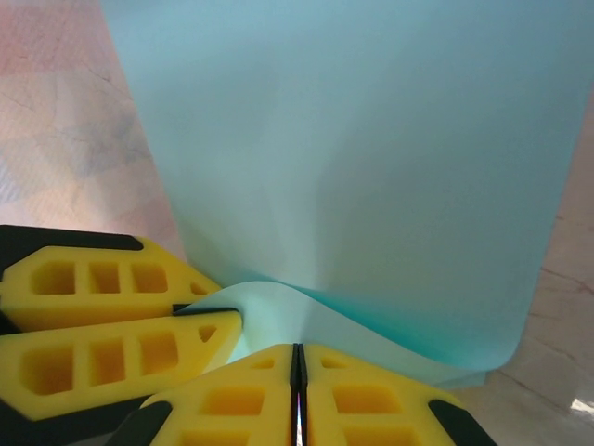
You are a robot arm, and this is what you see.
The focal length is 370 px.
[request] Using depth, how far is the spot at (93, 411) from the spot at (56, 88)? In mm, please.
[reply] 125 mm.
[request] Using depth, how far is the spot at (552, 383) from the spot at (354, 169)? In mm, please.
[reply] 51 mm.
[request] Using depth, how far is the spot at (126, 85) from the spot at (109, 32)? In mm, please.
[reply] 14 mm.
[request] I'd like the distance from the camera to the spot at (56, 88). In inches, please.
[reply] 6 in.
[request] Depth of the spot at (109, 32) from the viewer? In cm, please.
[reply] 10 cm.
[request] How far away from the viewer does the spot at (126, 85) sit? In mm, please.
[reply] 109 mm.
